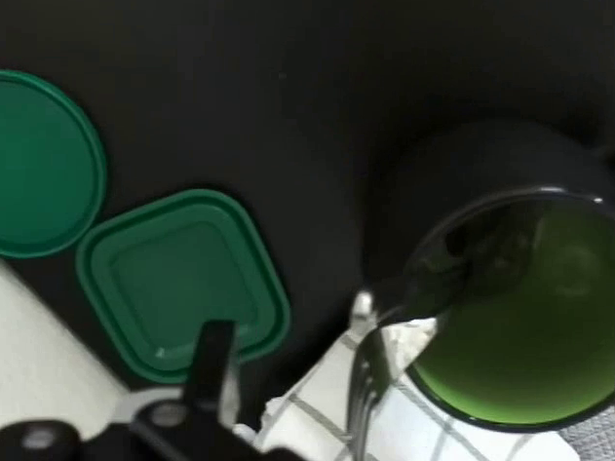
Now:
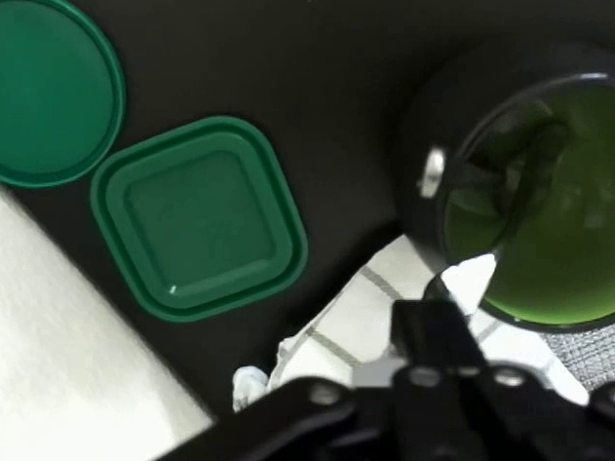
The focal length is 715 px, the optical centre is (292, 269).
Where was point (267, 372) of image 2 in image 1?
[255, 435]
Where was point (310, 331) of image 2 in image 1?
[292, 397]
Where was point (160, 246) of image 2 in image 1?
[146, 311]
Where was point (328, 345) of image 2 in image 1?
[311, 412]
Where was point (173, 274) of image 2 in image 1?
[160, 338]
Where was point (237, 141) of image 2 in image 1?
[217, 213]
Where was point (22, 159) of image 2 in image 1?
[11, 230]
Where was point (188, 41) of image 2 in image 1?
[166, 117]
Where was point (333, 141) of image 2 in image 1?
[313, 211]
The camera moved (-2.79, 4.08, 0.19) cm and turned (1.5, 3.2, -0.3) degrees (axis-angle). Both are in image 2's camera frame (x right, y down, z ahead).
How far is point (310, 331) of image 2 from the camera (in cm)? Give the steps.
Same point in image 1: (292, 397)
Lens distortion: small
With the camera's turn undone = (292, 397) rotated by (-1.5, -3.2, 0.3) degrees = (251, 417)
Parallax in y = 417 - 331 = 86 px
Pixels from centre = 417 - 269 = 148 px
Depth = (focal length * move down - pixels from centre * move ahead) / parallax = (715 * 4.08 - 148 * 0.19) / 86 = (2917.2 - 28.12) / 86 = 2889.08 / 86 = 33.6 cm
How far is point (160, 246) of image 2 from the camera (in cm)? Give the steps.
Same point in image 1: (146, 311)
Lens distortion: small
With the camera's turn undone = (146, 311) rotated by (-1.5, -3.2, 0.3) degrees = (103, 330)
Parallax in y = 330 - 246 = 84 px
Pixels from centre = 330 - 269 = 61 px
Depth = (focal length * move down - pixels from centre * move ahead) / parallax = (715 * 4.08 - 61 * 0.19) / 84 = (2917.2 - 11.59) / 84 = 2905.61 / 84 = 34.6 cm
